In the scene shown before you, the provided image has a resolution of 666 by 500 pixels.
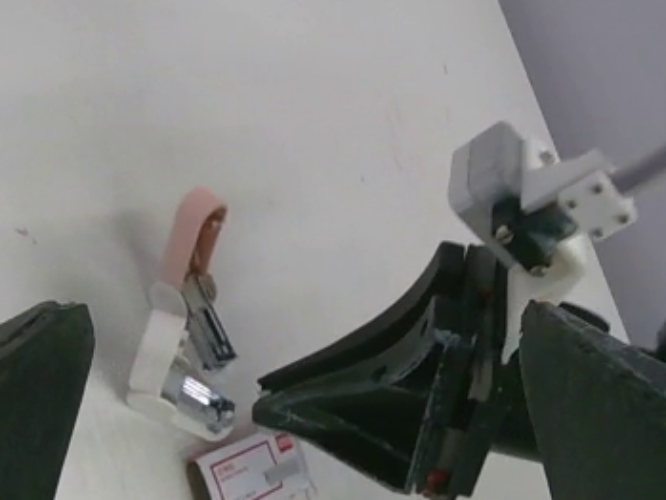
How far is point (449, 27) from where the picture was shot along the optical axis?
72.4 cm

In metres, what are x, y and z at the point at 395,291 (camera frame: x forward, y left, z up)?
(0.550, -0.045, -0.030)

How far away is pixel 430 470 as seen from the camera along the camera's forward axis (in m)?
0.317

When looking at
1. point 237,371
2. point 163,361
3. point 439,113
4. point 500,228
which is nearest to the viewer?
point 500,228

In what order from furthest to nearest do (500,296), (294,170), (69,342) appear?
(294,170)
(500,296)
(69,342)

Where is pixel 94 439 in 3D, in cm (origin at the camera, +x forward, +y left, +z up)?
(35.5, 11.4, -9.1)

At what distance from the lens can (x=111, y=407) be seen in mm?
367

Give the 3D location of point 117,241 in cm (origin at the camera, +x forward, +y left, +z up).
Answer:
(39.4, 11.5, 0.5)

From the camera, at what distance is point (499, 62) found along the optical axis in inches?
30.61

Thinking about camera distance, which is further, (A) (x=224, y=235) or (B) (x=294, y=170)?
(B) (x=294, y=170)

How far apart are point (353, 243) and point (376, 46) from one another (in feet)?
0.627

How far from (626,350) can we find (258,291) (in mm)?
351

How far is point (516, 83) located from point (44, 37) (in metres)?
0.531

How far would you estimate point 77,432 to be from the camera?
1.149 feet

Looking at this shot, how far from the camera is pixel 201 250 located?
0.378 meters

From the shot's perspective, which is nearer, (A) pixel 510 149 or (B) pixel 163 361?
(A) pixel 510 149

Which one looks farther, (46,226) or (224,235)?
(224,235)

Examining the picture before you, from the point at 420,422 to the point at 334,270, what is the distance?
204 millimetres

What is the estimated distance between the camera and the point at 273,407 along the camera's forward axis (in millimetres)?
342

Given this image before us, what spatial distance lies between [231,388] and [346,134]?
0.741 feet

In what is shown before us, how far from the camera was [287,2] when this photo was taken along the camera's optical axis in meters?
0.555

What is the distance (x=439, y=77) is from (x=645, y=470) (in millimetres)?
621

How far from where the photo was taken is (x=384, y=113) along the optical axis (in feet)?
1.979
